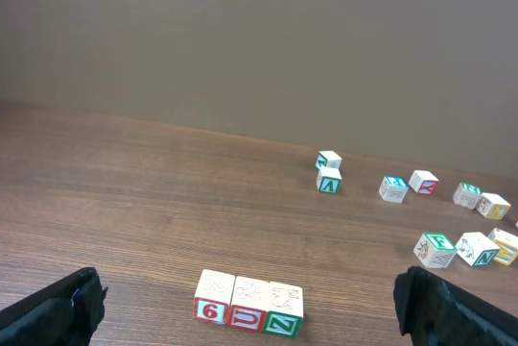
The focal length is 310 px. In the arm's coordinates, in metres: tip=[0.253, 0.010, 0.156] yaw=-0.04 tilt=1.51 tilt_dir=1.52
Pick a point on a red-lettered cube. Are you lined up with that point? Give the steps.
Red-lettered cube: pixel (216, 284)
Where the gripper would land if lowered vertically: below the image
Gap right in the image ~ -0.009 m
Gap up in the image ~ 0.118 m
Image right, in the arm's axes = (cos(yaw), sin(yaw)) = (cos(-0.04), sin(-0.04)) = (0.999, -0.040)
Image up, in the arm's axes = (-sin(yaw), cos(yaw)) = (0.040, 0.999)
Move = gap right * image right + gap up * image up = -0.009 * (0.999, -0.040) + 0.118 * (0.040, 0.999) = (-0.004, 0.118) m
New position = tip + move = (0.253, 0.010) + (-0.004, 0.118) = (0.249, 0.128) m
Length of the move = sqrt((-0.004)**2 + 0.118**2) = 0.118 m
Lined up (within 0.02 m)? 0.118 >= 0.02, so no
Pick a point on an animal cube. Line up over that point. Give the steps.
Animal cube: pixel (478, 249)
Where the gripper would land if lowered vertically: below the image
Gap right in the image ~ 0.301 m
Gap up in the image ~ 0.215 m
Image right, in the arm's axes = (cos(yaw), sin(yaw)) = (cos(-0.04), sin(-0.04)) = (0.999, -0.040)
Image up, in the arm's axes = (-sin(yaw), cos(yaw)) = (0.040, 0.999)
Move = gap right * image right + gap up * image up = 0.301 * (0.999, -0.040) + 0.215 * (0.040, 0.999) = (0.309, 0.203) m
New position = tip + move = (0.253, 0.010) + (0.309, 0.203) = (0.562, 0.213) m
Length of the move = sqrt(0.309**2 + 0.203**2) = 0.370 m
Lined up already (within 0.02 m)? 0.370 >= 0.02, so no
